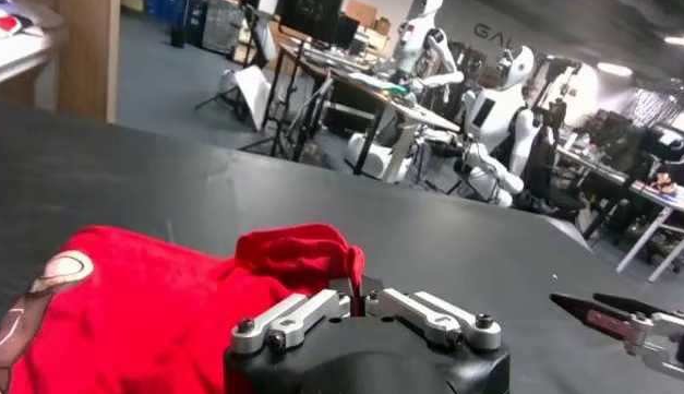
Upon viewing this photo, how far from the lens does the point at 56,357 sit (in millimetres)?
204

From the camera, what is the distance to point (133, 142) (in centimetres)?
48.5

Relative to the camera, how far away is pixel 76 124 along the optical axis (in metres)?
0.47

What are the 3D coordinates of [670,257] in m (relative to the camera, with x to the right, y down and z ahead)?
(2.358, 0.430, 2.562)

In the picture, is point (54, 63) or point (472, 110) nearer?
point (54, 63)

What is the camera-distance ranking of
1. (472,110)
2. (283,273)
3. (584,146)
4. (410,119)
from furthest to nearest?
1. (584,146)
2. (472,110)
3. (410,119)
4. (283,273)

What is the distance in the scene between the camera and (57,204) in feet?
1.09

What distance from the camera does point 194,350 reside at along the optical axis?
0.23m

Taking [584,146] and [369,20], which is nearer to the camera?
[584,146]

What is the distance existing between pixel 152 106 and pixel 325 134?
64.03 inches

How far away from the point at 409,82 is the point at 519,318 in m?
2.45

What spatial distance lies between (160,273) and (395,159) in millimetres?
1703

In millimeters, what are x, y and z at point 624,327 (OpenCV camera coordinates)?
(217, 101, 274)

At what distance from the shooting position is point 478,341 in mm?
156

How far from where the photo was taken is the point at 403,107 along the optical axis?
1717 millimetres

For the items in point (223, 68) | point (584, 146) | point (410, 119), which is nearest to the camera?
point (410, 119)

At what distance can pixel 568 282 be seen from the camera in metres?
0.60

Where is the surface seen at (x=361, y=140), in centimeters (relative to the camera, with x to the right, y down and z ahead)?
(16.9, -48.7, 309.2)

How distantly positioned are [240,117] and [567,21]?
18.747 ft

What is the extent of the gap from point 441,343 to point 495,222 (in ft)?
2.06

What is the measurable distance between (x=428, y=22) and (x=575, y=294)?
8.584 feet

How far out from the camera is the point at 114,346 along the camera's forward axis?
0.22 metres

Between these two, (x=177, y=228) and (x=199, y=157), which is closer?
(x=177, y=228)
